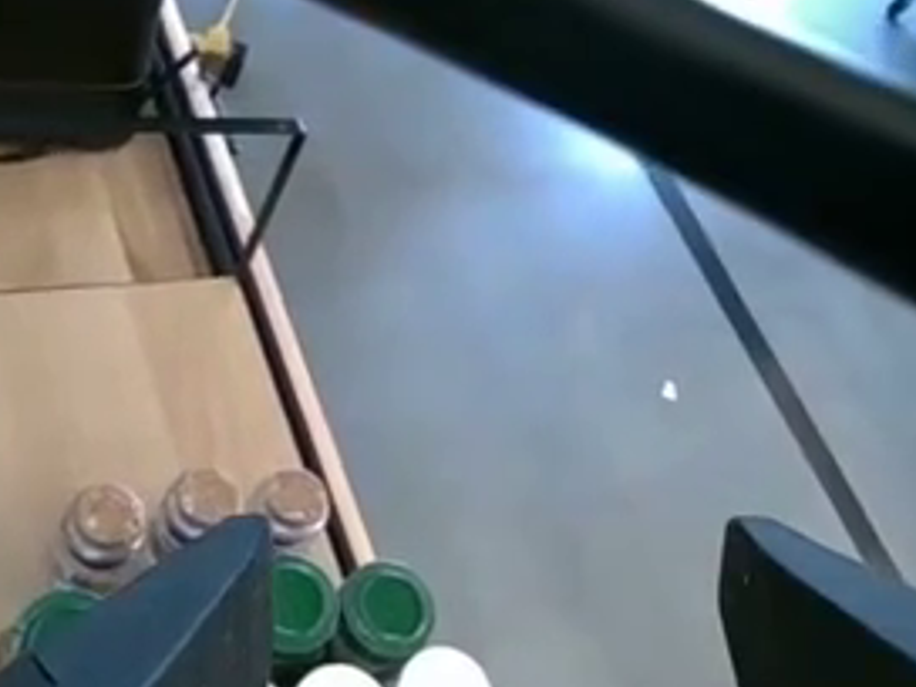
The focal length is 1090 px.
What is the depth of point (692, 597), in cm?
178.3
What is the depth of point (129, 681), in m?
0.070
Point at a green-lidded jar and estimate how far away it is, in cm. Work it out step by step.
Position in the image: (385, 594)
Edges: (385, 564), (385, 671)
Apparent size = 671 - 564 = 107 px
True size ≈ 4.7 cm
Depth = focal length * true size / apparent size = 1090 * 4.7 / 107 = 47.9 cm
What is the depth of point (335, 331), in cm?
182.3
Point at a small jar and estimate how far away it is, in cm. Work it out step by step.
Position in the image: (106, 516)
Edges: (62, 538), (146, 538)
Apparent size = 146 - 62 = 84 px
True size ≈ 3.8 cm
Depth = focal length * true size / apparent size = 1090 * 3.8 / 84 = 49.3 cm
